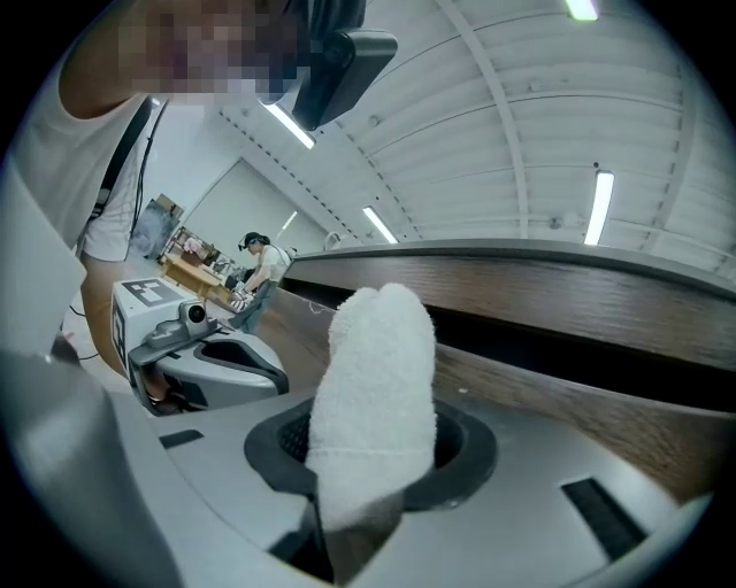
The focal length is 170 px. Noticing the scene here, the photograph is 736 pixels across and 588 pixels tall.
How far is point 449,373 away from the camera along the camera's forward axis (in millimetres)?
113

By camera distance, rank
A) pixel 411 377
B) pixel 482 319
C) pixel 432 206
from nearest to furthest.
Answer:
1. pixel 411 377
2. pixel 482 319
3. pixel 432 206

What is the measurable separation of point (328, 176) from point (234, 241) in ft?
7.960

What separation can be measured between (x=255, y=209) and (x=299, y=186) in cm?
114.2

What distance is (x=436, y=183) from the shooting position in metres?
2.174

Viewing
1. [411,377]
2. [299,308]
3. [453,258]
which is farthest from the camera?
[299,308]

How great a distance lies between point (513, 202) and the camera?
1774 mm

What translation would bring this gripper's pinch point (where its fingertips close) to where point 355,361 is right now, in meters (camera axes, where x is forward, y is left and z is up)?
(-0.031, 0.000, 0.023)

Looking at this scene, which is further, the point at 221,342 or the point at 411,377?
the point at 221,342

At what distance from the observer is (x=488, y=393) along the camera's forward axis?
0.310ft

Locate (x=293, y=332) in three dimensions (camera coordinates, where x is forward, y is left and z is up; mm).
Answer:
(251, 118, -59)

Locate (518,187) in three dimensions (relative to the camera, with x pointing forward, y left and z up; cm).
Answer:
(144.3, -168.1, 121.9)

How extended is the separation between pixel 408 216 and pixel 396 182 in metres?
0.749

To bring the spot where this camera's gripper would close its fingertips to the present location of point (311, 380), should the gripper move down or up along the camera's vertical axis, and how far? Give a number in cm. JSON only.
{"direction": "down", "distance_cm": 4.6}

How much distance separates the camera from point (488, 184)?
69.88 inches

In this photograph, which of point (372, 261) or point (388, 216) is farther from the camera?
point (388, 216)

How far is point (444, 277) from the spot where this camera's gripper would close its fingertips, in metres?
0.103

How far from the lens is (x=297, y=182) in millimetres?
3485

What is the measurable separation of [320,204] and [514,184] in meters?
3.981

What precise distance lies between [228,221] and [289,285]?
4117mm

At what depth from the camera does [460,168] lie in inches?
70.35

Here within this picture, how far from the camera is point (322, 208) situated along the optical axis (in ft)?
13.291

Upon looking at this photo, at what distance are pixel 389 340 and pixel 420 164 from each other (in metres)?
2.730

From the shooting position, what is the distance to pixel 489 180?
172.3 cm

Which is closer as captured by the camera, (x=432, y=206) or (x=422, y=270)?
(x=422, y=270)

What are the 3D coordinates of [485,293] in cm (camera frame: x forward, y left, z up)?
(11.2, -8.3, 0.1)

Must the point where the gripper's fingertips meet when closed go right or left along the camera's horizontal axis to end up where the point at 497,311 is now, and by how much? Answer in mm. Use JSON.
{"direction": "right", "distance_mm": 92}
